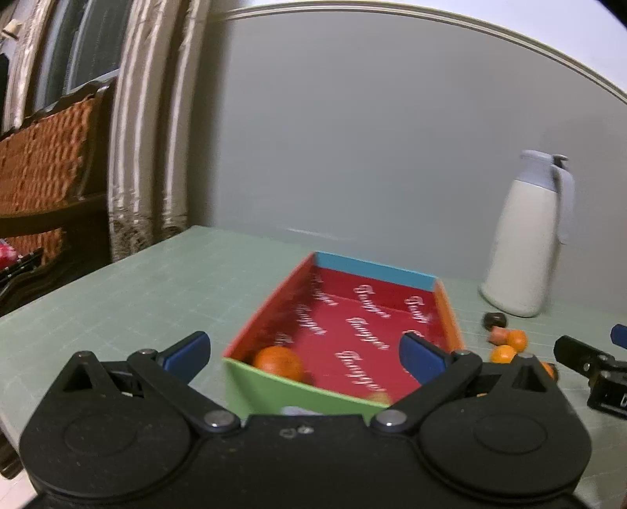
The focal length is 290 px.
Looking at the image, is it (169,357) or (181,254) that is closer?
(169,357)

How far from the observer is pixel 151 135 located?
0.510 metres

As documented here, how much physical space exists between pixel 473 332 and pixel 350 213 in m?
0.337

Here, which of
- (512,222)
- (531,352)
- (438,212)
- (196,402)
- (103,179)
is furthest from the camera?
(103,179)

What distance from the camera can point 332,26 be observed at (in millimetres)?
460

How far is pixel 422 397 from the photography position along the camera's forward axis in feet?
0.222

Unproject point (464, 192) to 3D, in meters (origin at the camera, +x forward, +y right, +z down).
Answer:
(0.498, 0.305, -0.141)

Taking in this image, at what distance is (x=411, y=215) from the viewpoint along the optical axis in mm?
544

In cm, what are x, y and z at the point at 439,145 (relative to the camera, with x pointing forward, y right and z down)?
(48.6, 25.1, -22.9)

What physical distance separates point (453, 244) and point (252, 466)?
0.580 m

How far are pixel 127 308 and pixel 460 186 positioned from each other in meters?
0.582

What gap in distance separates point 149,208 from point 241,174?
21.9 centimetres

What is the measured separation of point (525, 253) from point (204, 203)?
677 millimetres

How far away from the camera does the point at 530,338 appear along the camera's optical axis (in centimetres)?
32.5

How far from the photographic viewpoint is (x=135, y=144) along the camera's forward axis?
1.635ft

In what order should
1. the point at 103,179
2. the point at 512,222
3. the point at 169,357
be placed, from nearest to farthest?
the point at 169,357, the point at 512,222, the point at 103,179

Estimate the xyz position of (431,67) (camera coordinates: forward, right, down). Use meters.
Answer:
(0.437, 0.241, -0.386)

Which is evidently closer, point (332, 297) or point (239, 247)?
point (332, 297)

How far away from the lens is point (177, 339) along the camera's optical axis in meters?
0.264

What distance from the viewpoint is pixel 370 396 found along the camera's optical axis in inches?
8.63

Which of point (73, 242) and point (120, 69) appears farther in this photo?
point (73, 242)

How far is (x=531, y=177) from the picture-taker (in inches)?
13.33

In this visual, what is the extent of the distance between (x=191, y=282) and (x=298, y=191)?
1.027ft
